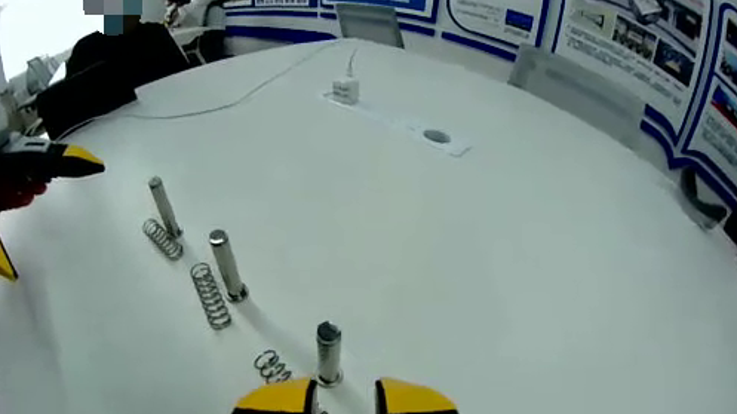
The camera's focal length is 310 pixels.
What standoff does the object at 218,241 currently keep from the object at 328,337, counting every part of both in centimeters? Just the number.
7.5

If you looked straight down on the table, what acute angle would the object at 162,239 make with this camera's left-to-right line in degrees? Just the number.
30

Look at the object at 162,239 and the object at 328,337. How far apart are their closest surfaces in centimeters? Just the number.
14.7

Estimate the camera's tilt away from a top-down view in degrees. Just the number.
52

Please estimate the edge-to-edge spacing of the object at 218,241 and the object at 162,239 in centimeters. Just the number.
6.2

